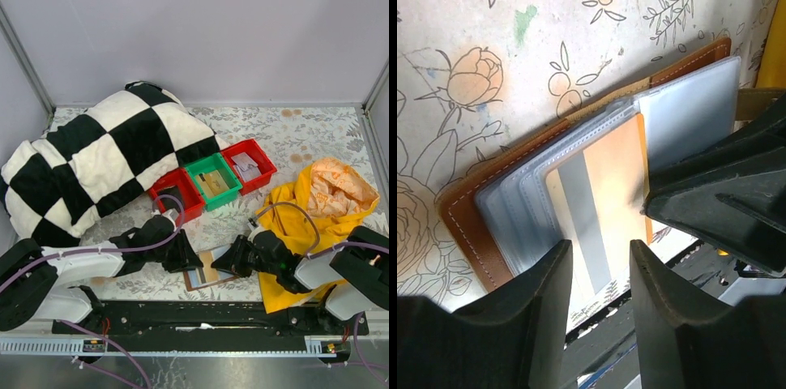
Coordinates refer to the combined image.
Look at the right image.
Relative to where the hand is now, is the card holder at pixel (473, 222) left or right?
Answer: Left.
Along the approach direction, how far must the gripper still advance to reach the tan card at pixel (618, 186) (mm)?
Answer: Approx. 24 mm.
